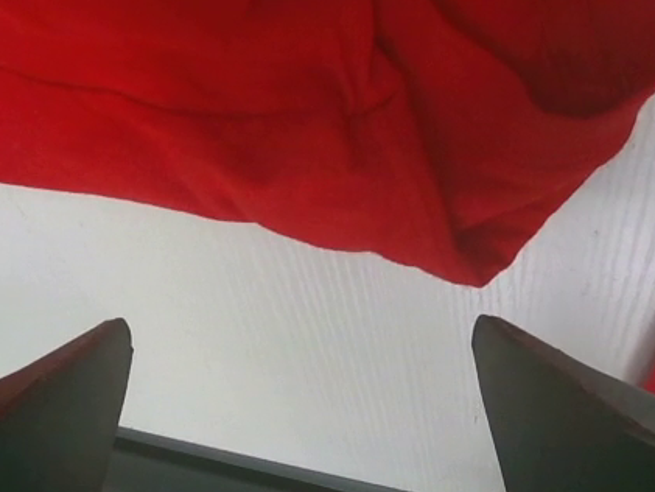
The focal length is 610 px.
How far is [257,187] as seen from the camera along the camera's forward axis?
226 mm

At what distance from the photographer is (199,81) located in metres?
0.210

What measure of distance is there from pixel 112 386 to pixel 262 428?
25.6 cm

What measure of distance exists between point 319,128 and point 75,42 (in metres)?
0.095

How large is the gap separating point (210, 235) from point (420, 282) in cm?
9.6

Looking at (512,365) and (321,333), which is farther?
(321,333)

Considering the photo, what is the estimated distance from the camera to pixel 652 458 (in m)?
0.075

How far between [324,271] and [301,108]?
0.291 feet

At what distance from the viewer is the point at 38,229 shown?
31.2 centimetres

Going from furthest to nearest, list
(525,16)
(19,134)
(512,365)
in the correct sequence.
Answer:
(19,134)
(525,16)
(512,365)

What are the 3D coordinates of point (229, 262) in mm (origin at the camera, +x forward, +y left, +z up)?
(285, 43, -9)

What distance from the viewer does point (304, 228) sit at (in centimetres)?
23.1

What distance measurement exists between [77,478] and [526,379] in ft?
0.288

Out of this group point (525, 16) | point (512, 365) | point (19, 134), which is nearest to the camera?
point (512, 365)

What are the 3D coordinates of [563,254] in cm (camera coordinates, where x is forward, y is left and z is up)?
(22.5, -8.8, -0.4)

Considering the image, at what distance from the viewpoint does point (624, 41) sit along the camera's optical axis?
6.41 inches

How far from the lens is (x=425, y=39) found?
17.9cm

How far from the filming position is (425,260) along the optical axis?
22.0 cm

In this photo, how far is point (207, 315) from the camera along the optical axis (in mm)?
316

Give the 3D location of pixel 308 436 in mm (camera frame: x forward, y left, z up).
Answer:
(362, 8, -116)

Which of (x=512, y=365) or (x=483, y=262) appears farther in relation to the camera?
(x=483, y=262)

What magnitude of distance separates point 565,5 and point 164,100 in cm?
13.5

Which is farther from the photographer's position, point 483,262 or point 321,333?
point 321,333
